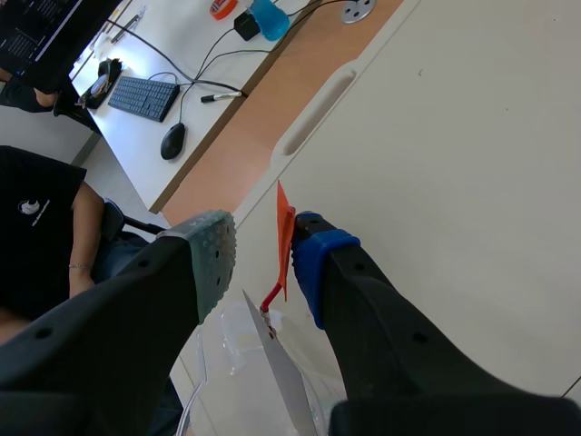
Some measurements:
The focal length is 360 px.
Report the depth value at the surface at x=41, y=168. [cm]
95.0 cm.
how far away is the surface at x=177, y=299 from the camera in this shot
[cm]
9.7 cm.
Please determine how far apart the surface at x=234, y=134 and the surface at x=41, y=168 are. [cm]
58.6 cm.
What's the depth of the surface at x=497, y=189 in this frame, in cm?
22.6 cm.
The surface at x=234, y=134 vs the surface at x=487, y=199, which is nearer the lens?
The surface at x=487, y=199.
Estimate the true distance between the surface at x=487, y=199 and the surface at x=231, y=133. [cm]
63.8 cm.
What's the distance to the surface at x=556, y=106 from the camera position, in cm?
22.5 cm.
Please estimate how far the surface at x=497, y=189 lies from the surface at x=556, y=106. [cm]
6.5 cm.
